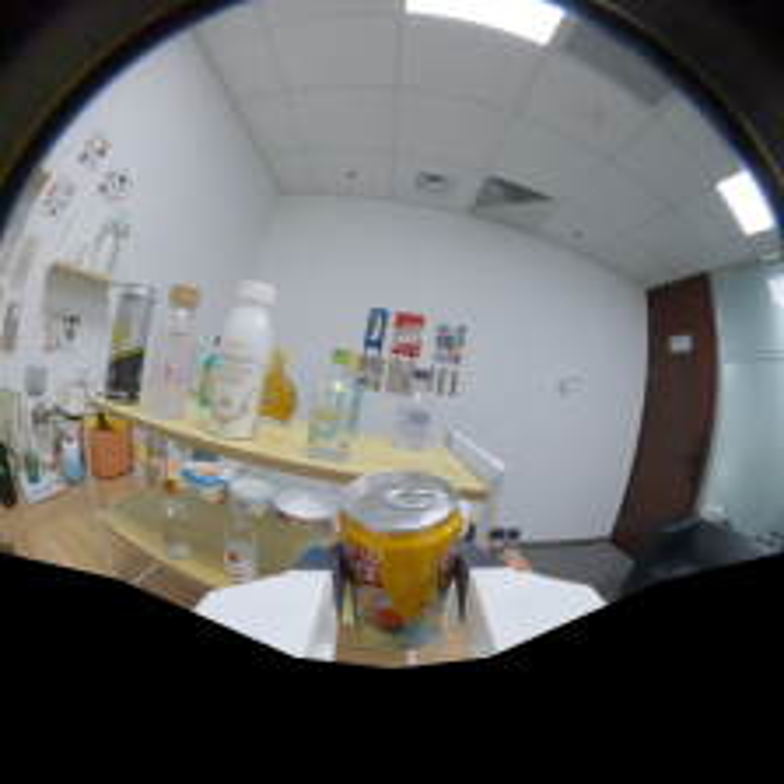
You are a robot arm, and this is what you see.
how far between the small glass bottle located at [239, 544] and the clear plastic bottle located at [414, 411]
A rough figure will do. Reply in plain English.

Going straight from the small glass bottle located at [239, 544] to the clear plastic bottle located at [414, 411] covers 25 centimeters.

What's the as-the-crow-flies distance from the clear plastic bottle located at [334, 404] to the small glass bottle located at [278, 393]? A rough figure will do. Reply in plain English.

Between the clear plastic bottle located at [334, 404] and the small glass bottle located at [278, 393], the distance is 15 centimeters.

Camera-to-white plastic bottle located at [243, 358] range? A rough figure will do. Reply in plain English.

The white plastic bottle located at [243, 358] sits 25 centimeters from the camera.

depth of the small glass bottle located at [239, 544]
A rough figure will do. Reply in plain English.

Measured from the camera, the small glass bottle located at [239, 544] is 26 centimeters away.

